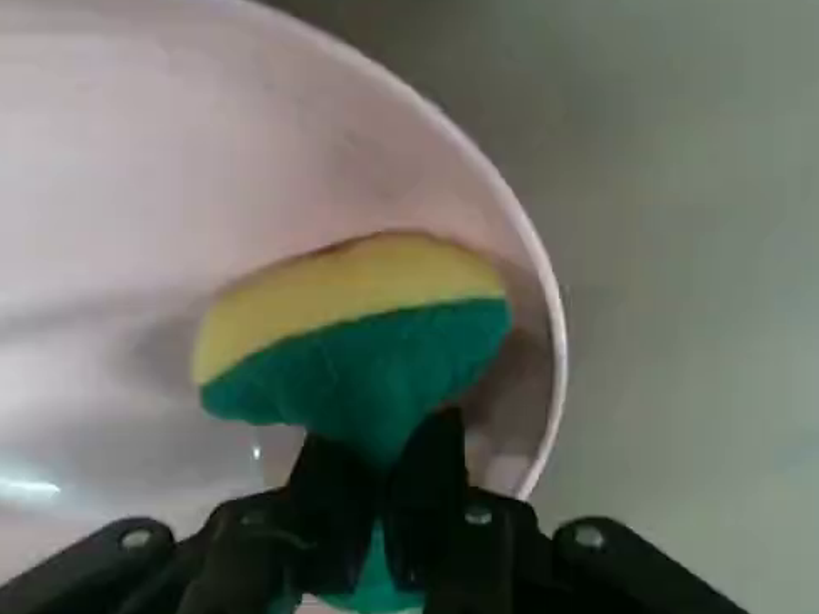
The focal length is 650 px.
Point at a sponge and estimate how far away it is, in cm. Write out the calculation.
Pixel: (366, 343)
Endpoints: (225, 294), (477, 376)
Size in pixels = √((477 - 225)² + (376 - 294)²) = 265 px
Real size ≈ 6.0 cm
Distance from the camera = focal length × real size / size in pixels = 650 × 6.0 / 265 = 14.7 cm
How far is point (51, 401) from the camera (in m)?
0.155
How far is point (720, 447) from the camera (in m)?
0.214
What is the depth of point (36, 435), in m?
0.158
